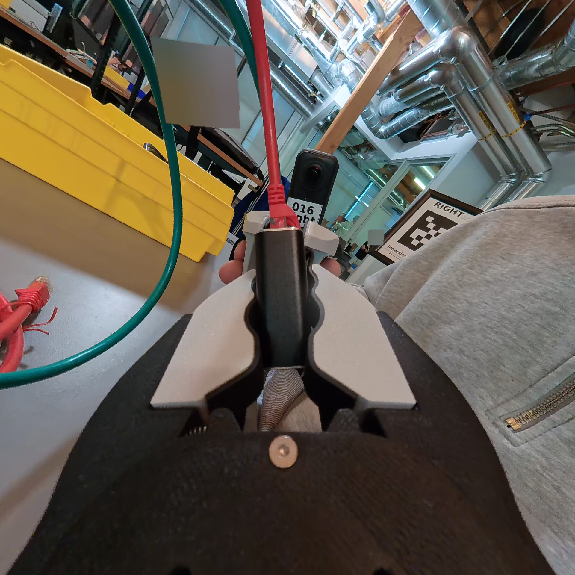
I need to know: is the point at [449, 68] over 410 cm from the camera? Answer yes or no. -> No
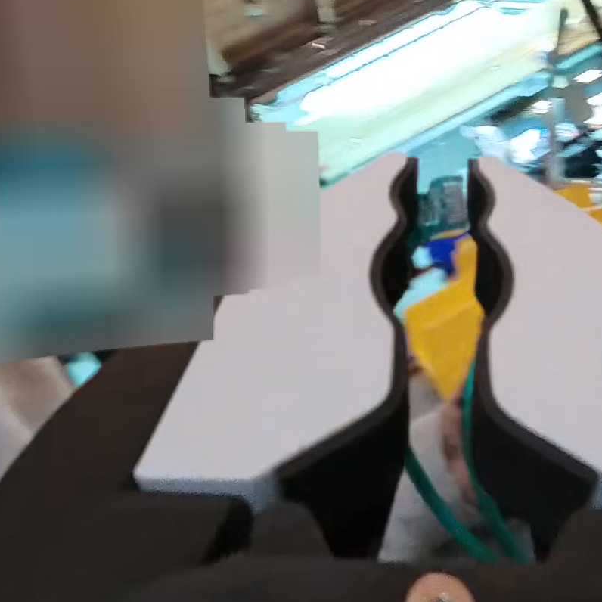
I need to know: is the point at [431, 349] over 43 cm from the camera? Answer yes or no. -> Yes
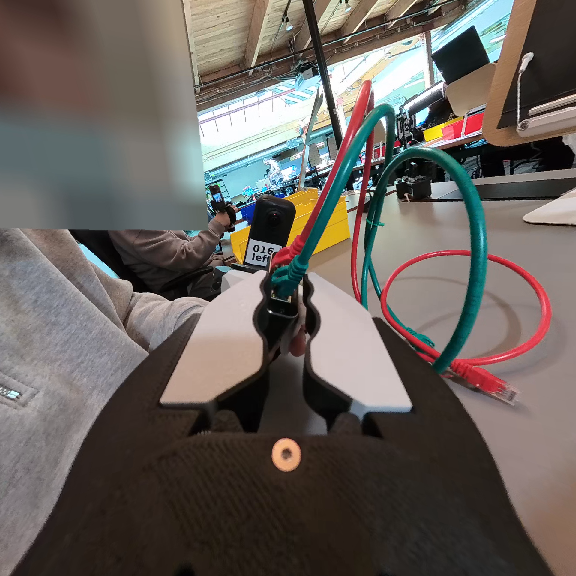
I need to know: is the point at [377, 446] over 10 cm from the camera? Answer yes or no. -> No
